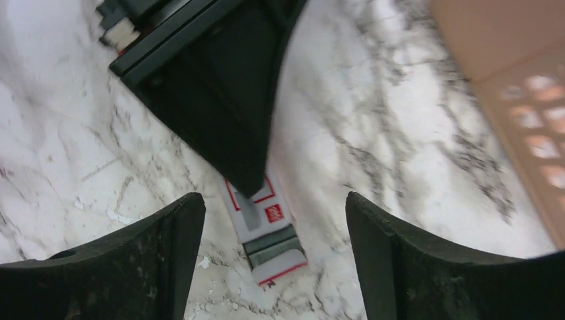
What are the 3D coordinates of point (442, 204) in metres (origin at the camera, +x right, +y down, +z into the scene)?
(0.110, 0.030, 0.199)

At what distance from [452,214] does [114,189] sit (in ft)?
0.767

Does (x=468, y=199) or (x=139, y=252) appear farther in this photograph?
(x=468, y=199)

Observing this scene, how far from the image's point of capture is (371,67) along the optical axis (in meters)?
0.205

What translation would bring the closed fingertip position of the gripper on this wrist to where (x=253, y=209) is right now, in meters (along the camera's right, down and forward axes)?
(-0.014, 0.011, 0.034)

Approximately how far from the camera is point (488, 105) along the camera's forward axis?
19.6 centimetres

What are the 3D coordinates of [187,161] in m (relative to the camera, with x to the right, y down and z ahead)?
(-0.067, 0.000, 0.199)

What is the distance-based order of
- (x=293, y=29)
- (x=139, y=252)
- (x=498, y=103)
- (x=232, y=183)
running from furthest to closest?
(x=498, y=103)
(x=232, y=183)
(x=293, y=29)
(x=139, y=252)

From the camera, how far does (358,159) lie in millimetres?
200

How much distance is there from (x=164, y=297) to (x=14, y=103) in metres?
0.200

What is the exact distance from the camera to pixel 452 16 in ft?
0.618

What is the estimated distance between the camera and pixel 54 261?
6.3 centimetres

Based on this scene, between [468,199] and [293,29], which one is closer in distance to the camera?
[293,29]

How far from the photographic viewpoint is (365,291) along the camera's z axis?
0.371ft

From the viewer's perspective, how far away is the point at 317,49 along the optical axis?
0.675 feet

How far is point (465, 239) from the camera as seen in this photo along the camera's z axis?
19.7cm

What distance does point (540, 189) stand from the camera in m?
0.189

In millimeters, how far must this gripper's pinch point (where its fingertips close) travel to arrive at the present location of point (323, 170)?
61

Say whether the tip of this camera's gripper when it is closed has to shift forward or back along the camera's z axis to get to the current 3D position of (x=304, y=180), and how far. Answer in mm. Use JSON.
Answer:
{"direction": "forward", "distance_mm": 50}

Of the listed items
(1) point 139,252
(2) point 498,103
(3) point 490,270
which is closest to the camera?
(3) point 490,270

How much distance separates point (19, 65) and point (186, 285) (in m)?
0.207

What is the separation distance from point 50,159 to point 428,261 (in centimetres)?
23.8

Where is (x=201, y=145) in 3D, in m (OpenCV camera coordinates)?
(-0.037, -0.007, 0.131)

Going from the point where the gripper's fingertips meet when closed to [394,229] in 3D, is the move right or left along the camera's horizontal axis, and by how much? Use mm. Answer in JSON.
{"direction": "right", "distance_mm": 40}

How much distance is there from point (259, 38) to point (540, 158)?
0.615 feet

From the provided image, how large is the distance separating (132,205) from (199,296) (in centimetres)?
7.7
